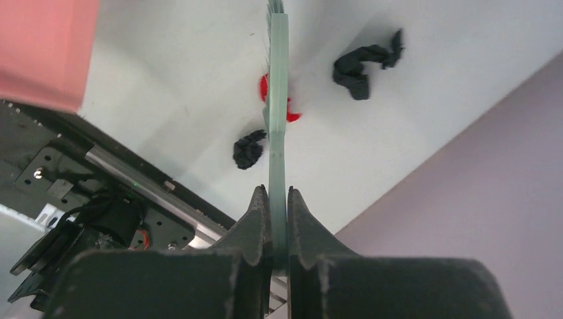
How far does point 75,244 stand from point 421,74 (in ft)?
1.298

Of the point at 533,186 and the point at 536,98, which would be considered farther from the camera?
the point at 536,98

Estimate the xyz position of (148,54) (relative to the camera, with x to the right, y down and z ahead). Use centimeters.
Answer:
(-13.6, -10.5, 28.5)

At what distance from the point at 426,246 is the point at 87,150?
0.427m

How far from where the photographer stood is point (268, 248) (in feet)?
0.246

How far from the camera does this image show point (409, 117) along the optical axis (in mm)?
369

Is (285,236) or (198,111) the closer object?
(285,236)

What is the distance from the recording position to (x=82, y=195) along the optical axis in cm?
33.6

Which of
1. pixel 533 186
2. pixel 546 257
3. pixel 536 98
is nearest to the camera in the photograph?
pixel 546 257

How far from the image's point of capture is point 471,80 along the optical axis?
35.8 centimetres

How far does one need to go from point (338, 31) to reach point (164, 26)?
177 millimetres

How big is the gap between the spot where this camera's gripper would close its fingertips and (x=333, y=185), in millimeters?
260

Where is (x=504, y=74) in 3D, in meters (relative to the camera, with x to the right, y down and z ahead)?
(0.283, -0.109, 0.363)

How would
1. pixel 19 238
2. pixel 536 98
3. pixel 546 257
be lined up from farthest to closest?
pixel 536 98, pixel 19 238, pixel 546 257

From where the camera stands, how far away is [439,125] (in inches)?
15.04

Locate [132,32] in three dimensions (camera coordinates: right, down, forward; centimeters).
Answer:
(-14.6, -12.3, 27.4)

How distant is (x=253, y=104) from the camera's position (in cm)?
32.6

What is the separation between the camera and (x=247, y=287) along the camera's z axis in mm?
43

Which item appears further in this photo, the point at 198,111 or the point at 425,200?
the point at 425,200

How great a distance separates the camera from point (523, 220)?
1.025 ft

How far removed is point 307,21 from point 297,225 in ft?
0.860

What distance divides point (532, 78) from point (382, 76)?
0.703 ft

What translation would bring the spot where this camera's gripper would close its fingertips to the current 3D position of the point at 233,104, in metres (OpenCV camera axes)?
(-0.055, -0.079, 0.174)

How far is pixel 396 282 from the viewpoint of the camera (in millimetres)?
32

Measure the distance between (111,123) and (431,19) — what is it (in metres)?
0.371

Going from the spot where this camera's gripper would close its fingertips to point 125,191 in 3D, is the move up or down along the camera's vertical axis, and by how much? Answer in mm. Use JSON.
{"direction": "down", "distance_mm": 22}

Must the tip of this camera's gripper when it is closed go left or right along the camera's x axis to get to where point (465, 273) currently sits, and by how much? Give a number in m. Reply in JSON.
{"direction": "right", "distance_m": 0.022}
